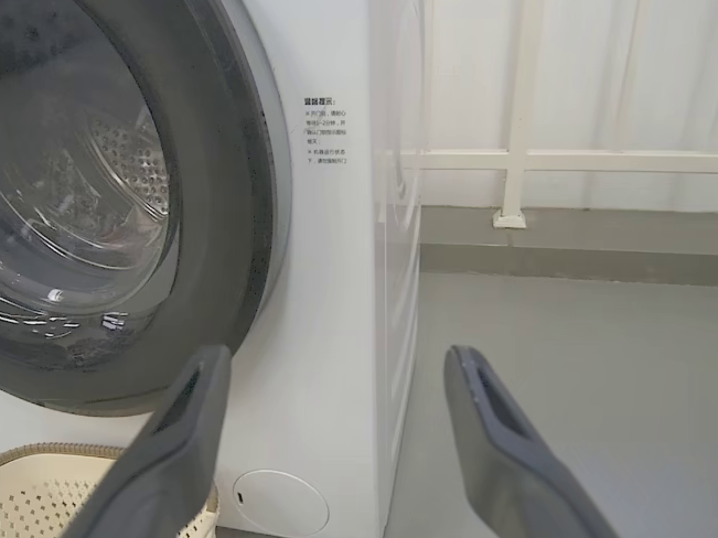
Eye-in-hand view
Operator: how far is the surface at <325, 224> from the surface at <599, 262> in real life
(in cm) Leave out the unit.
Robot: 86.8
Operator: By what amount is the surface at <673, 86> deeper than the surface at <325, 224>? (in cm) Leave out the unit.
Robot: 66.5
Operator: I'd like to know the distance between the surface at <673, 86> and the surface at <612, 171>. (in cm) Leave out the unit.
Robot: 19.4
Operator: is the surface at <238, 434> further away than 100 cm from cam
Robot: No.
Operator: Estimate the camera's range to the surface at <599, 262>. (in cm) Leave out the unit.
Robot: 111.0
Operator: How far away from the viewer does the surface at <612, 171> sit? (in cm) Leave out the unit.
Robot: 118.0
